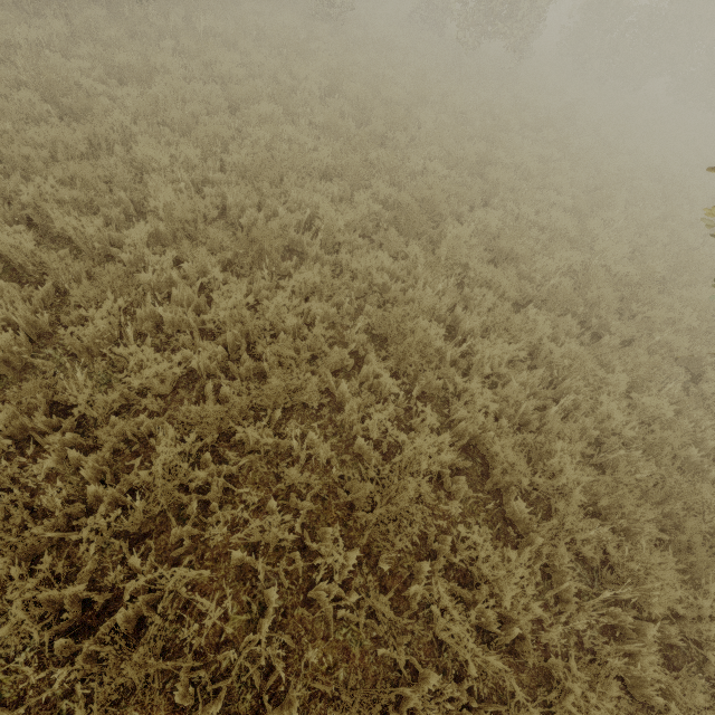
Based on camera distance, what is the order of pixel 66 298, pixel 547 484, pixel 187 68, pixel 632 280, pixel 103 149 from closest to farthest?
pixel 547 484
pixel 66 298
pixel 103 149
pixel 632 280
pixel 187 68

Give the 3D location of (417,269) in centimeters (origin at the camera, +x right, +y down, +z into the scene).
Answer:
(94, -138, 564)

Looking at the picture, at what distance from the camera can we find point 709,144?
15812mm

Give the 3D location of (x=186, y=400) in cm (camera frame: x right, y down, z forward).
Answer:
(-180, 45, 375)

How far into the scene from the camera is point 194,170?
5922 mm

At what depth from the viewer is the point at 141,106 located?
20.7ft

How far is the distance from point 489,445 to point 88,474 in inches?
156

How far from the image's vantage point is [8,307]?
147 inches

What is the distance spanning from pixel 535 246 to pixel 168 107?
25.1ft

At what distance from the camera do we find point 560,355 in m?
5.08

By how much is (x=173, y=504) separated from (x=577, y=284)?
25.1ft

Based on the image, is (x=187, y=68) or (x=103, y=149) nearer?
(x=103, y=149)

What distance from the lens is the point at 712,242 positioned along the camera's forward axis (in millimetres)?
9453

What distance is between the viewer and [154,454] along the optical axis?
319 cm

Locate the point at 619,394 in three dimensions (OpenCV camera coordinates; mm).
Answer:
(3713, 530, 5066)

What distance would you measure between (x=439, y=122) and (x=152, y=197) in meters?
8.16

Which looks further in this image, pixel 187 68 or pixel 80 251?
pixel 187 68

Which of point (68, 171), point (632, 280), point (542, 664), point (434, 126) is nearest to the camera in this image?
point (542, 664)

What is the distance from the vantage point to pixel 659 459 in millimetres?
4695

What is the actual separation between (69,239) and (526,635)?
6.99 m

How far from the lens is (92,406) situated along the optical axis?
3.65 metres

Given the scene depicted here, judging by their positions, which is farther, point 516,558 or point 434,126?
point 434,126

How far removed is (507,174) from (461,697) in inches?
355
